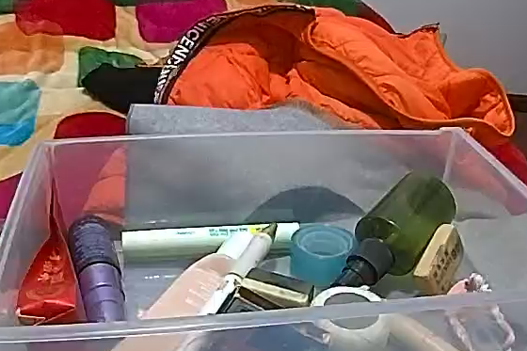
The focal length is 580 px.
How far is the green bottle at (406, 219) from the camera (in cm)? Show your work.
Actual span ≈ 3.6 cm
Edge pixels: (381, 198), (430, 239)
Span in pixels = √((430 − 381)² + (239 − 198)²) = 64 px
Distance = focal length × actual span / span in pixels = 580 × 3.6 / 64 = 32.6 cm
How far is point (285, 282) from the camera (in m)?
0.288
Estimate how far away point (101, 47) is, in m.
0.749
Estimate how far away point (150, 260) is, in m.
0.332
